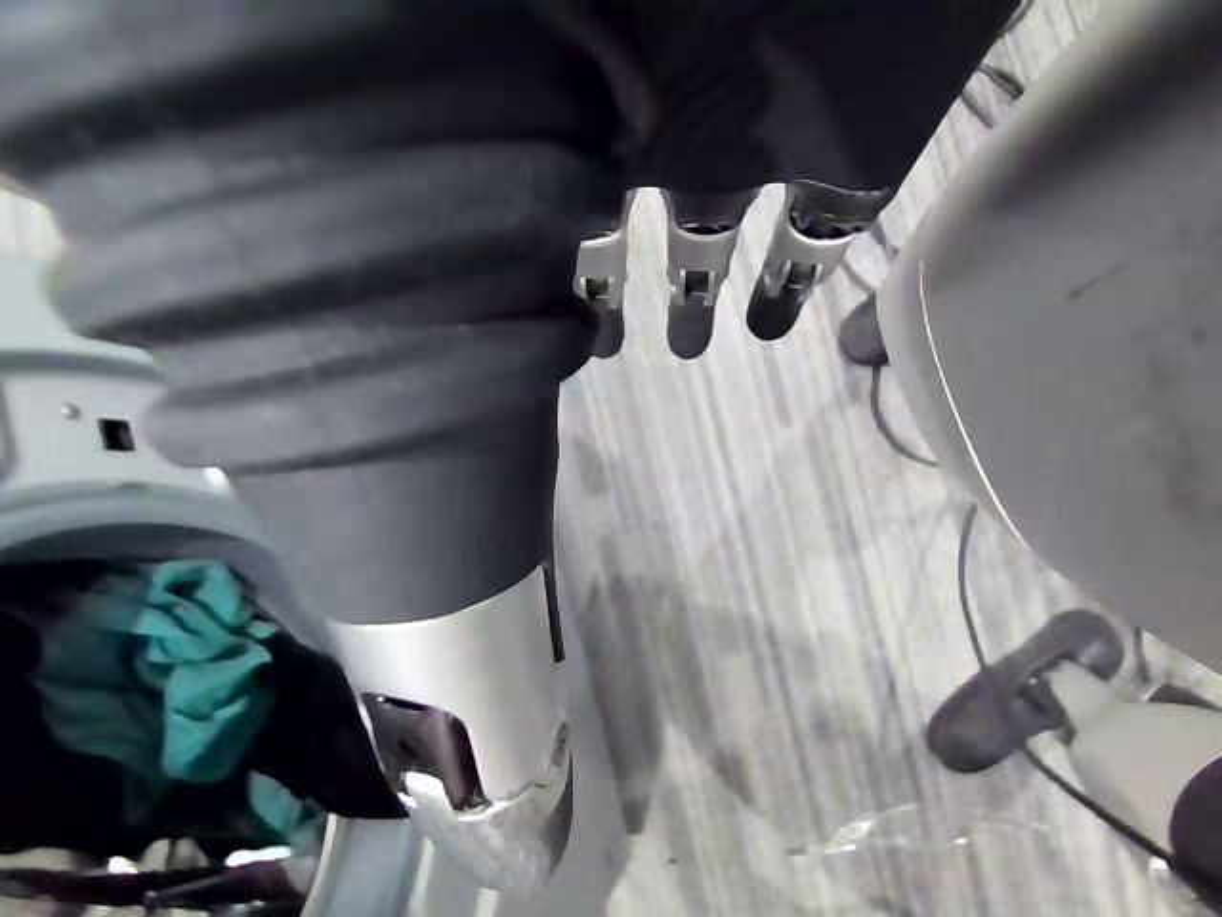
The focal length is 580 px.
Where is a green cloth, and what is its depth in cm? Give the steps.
Location: (155, 654)
Edges: (109, 574), (215, 781)
Apparent span = sqrt((215 - 109)**2 + (781 - 574)**2) = 233 px
Real span ~ 13.6 cm
Depth = focal length * real span / apparent span = 580 * 13.6 / 233 = 33.9 cm
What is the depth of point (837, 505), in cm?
58.5
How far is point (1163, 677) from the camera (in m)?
0.48
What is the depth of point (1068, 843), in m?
0.52
